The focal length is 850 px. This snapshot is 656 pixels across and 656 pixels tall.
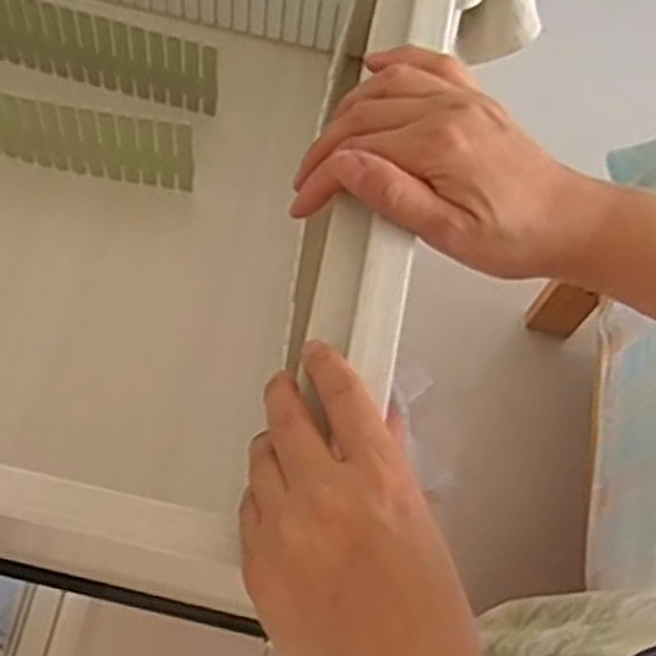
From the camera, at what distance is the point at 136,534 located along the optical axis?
1.063 ft

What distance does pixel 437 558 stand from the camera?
29.6 centimetres

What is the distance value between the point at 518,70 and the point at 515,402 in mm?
868

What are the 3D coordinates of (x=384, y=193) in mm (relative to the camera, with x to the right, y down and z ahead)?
(23, -56, 370)

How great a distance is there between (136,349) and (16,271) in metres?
0.099

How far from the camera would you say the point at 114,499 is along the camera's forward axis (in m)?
0.325

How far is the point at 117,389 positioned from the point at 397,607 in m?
0.271

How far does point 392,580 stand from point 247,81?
440 mm

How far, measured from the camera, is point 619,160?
3.834 ft

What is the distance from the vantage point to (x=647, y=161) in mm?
1136

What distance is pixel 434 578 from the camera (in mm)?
292

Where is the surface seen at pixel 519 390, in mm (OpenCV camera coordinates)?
(364, 128, 1695)

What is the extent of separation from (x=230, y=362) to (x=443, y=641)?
264 mm

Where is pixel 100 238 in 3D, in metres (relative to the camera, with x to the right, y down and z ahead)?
(-0.154, -0.059, 0.557)

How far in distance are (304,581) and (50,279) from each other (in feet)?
1.075

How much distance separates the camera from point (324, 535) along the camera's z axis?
28.8cm

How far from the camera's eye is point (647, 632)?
0.556 meters

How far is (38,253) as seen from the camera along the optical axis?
1.790ft
